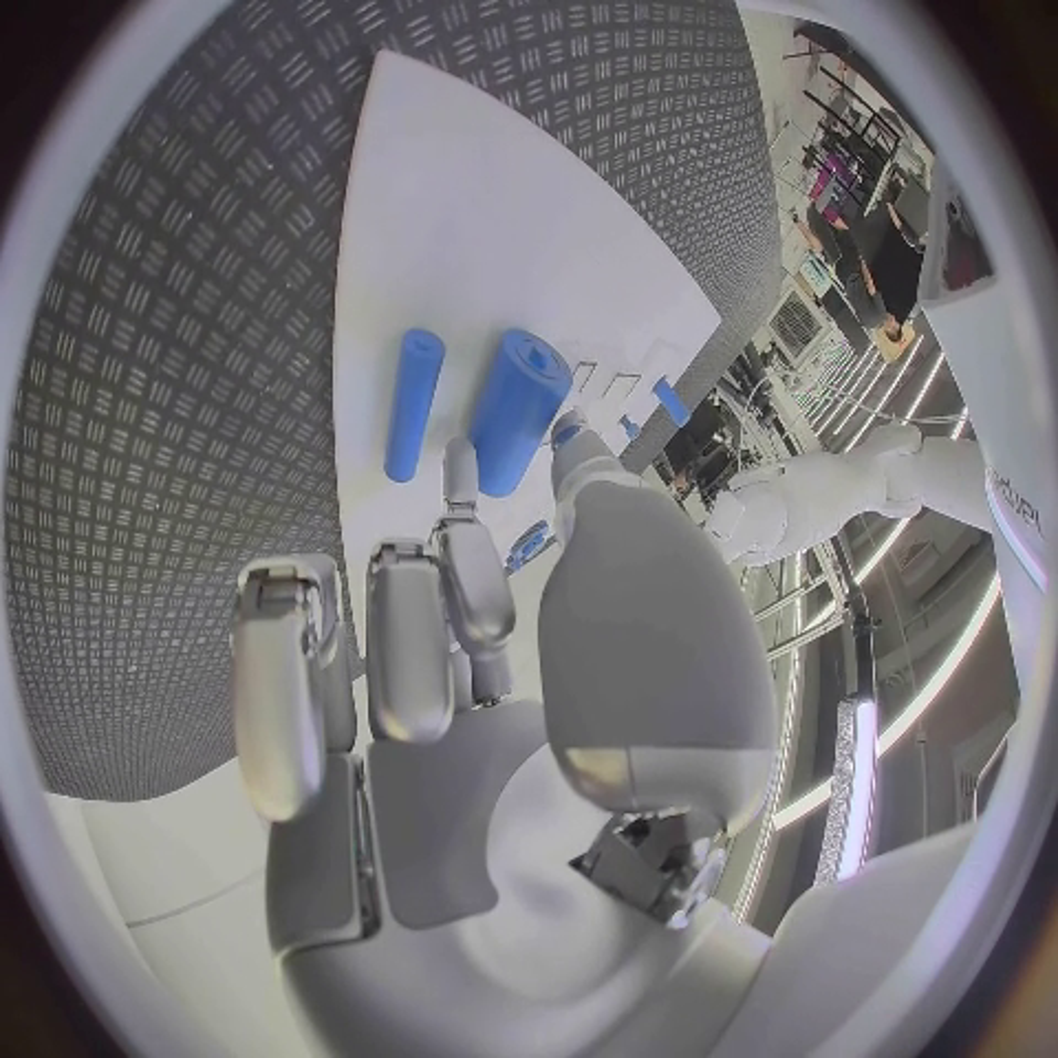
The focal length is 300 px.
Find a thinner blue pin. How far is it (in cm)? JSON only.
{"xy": [415, 404], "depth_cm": 9.4}
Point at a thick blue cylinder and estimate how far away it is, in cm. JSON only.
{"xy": [519, 408], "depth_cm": 11.5}
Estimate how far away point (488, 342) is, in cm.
11.7
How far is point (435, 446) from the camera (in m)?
0.14
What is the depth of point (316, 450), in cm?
10.0
